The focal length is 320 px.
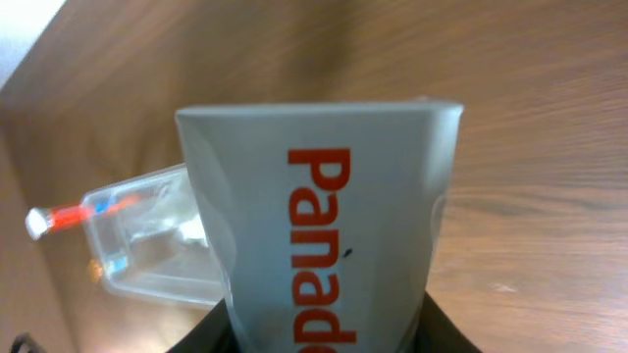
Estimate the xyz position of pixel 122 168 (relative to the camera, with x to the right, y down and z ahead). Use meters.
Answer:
(-0.330, -0.012, 0.552)

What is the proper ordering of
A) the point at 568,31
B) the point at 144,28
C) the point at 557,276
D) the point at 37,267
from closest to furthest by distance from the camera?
the point at 568,31 → the point at 557,276 → the point at 144,28 → the point at 37,267

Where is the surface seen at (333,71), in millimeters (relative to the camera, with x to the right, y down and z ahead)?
(20, -94, 288)

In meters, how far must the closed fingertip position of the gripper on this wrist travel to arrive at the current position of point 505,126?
0.20

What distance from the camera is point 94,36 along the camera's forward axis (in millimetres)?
515

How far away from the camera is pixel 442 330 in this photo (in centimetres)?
6.1

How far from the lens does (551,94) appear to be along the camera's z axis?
0.20 m

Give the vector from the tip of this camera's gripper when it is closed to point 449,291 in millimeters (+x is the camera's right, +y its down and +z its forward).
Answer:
(119, 65, 176)

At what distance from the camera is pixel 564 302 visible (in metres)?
0.23

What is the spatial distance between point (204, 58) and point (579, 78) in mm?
355

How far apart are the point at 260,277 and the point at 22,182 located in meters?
1.18

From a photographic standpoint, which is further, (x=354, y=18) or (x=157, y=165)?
(x=157, y=165)

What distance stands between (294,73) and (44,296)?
116.8cm

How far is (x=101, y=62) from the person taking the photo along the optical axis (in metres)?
0.52

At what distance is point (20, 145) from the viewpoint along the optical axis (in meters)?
0.85

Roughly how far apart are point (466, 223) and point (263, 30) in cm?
26.1

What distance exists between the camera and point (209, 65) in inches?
14.80

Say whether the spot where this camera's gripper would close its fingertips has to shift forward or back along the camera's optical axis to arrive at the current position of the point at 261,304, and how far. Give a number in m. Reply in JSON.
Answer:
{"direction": "back", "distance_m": 0.031}

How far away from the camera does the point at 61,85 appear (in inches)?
24.67

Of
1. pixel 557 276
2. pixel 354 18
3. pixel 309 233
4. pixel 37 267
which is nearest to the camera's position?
pixel 309 233

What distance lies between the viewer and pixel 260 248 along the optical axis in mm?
61

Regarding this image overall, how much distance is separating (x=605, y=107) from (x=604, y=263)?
4.00 inches

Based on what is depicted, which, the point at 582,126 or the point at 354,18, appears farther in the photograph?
the point at 354,18

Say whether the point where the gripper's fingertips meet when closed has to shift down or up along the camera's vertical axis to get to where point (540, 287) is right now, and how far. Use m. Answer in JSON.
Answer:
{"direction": "down", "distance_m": 0.048}

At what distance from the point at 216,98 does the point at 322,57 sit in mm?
154

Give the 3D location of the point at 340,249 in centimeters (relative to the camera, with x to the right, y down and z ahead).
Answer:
(0.5, 1.4, 6.0)

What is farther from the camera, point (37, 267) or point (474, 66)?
point (37, 267)
